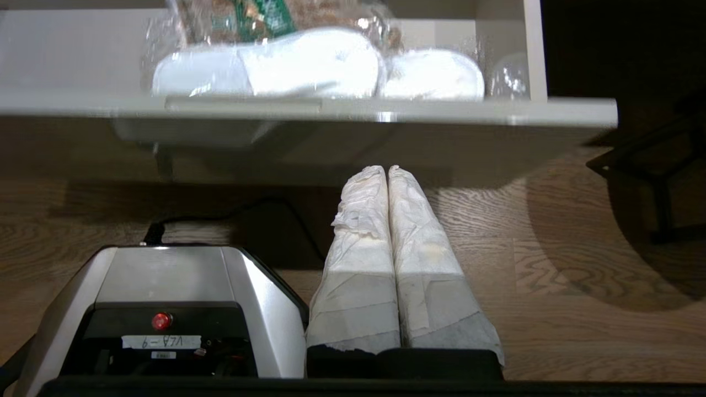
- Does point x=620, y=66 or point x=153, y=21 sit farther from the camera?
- point x=620, y=66
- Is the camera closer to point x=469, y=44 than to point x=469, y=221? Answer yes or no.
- yes
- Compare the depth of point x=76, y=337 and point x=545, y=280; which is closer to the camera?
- point x=76, y=337
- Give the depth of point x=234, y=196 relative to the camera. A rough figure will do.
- roughly 85 cm
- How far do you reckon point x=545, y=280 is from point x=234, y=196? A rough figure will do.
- roughly 74 cm
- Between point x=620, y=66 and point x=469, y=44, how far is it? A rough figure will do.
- roughly 66 cm
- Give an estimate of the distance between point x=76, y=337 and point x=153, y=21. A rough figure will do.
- roughly 51 cm
